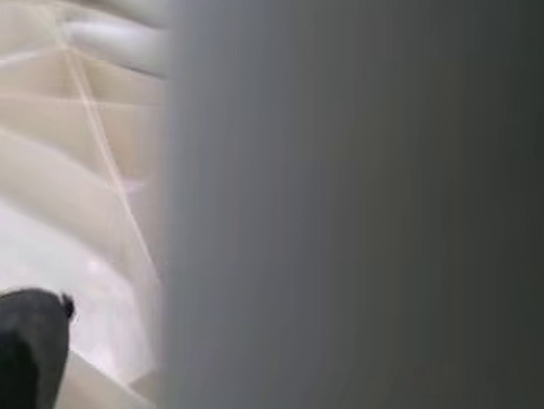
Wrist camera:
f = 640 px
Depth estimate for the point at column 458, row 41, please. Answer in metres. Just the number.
0.110
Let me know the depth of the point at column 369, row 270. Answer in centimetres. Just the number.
14.5
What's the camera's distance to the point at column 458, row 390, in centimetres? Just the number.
9.4
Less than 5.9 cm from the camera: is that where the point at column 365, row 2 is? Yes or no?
no
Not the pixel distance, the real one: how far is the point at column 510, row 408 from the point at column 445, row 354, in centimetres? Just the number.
1.2
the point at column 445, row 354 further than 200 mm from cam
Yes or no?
no
